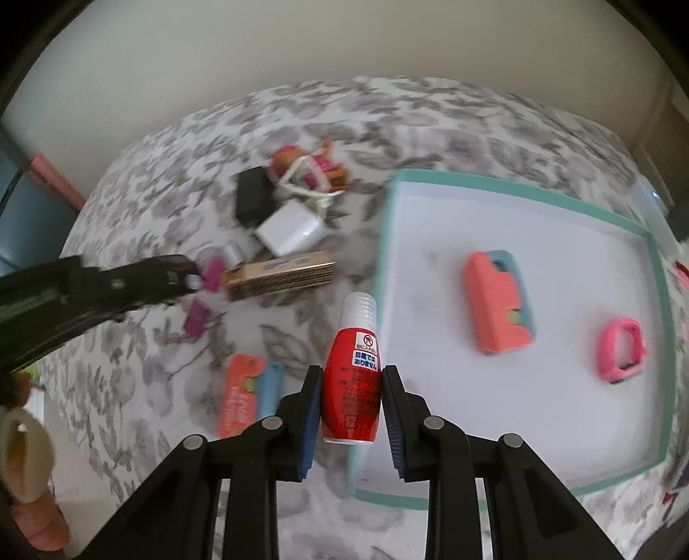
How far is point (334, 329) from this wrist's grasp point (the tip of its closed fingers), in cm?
6.1

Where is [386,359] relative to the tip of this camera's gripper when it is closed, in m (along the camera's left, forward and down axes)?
(-0.023, 0.041, 0.000)

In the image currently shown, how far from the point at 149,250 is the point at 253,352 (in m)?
0.218

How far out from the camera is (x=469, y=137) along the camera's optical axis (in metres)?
0.215

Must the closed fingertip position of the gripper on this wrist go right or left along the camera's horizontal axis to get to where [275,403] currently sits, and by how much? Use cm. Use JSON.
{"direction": "left", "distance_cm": 5.1}

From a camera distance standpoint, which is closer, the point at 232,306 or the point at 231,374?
the point at 231,374

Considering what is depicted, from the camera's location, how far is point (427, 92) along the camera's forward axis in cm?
26.8

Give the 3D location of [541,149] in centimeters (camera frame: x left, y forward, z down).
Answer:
(-22.2, 20.8, -17.8)

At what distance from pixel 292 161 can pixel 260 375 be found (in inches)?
7.07

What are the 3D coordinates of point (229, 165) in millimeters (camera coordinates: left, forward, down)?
(150, 275, -173)

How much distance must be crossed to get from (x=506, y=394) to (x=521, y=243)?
11.9 cm

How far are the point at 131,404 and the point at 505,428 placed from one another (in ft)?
1.114

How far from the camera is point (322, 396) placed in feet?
0.344

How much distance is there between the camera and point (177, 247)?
248mm

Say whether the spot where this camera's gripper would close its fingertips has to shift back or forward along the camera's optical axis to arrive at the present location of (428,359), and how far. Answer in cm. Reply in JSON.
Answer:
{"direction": "forward", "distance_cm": 3.6}

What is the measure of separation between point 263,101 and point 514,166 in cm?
39.4

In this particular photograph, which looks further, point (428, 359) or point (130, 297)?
point (428, 359)

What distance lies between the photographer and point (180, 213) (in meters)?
0.268

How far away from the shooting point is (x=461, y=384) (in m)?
0.155

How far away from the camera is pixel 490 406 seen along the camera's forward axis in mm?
146

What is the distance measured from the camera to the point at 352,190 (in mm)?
225

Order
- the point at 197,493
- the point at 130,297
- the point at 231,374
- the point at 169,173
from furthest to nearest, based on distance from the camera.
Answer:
the point at 169,173 > the point at 231,374 > the point at 130,297 > the point at 197,493

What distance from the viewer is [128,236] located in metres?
0.284

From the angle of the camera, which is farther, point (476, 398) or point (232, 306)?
point (232, 306)

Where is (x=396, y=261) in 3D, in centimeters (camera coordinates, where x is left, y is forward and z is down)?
(-3.4, 19.1, -3.1)

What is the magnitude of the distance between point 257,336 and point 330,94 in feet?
1.156

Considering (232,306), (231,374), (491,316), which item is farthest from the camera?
(232,306)
